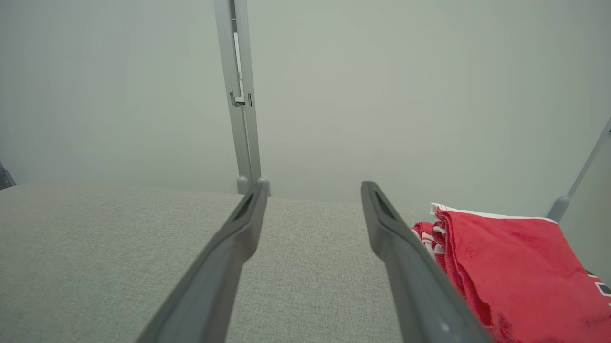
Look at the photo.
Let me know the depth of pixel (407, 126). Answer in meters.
0.637 m.

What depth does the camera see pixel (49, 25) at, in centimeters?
61.4 cm.

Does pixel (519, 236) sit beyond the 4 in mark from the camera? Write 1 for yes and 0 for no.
1

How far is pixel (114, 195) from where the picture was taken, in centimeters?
42.6 cm.

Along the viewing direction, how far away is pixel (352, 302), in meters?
0.246 m.

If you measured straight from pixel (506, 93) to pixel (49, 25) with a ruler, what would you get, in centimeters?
124.8 cm.

